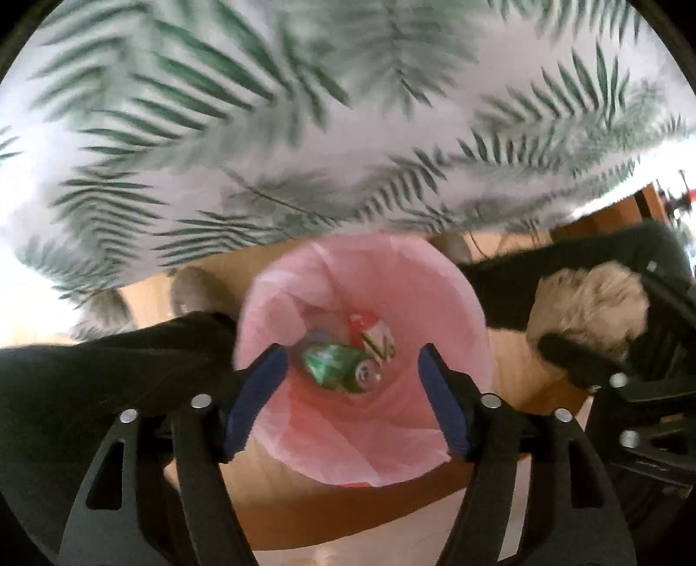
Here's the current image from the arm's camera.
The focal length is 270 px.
<question>depth of the crushed green can located at (333, 364)
Roughly is fine. Reply in plain English.</question>
<answer>Depth: 431 millimetres.</answer>
<question>distance camera the red-and-white wrapper located at (374, 333)
Roughly is fine. Reply in plain English.</question>
<answer>It's 476 millimetres away.</answer>
<question>Could you check which is nearer to the camera, the wooden floor located at (522, 375) or the pink plastic-lined round bin located at (435, 279)? Reply in plain English.</question>
<answer>Looks like the pink plastic-lined round bin.</answer>
<question>What's the distance to the surface at (332, 374) from the camera position? Roughly is fine. Reply in plain English.</question>
<answer>429 millimetres from the camera.</answer>
<question>The wooden floor located at (522, 375) from the surface at (205, 160), distance? Roughly is fine. Reply in plain English.</question>
<answer>Best guess: 845 millimetres.</answer>
<question>Who's farther from the camera here, the surface at (544, 143) or the surface at (520, 197)? Reply in plain English.</question>
<answer>That would be the surface at (520, 197).</answer>
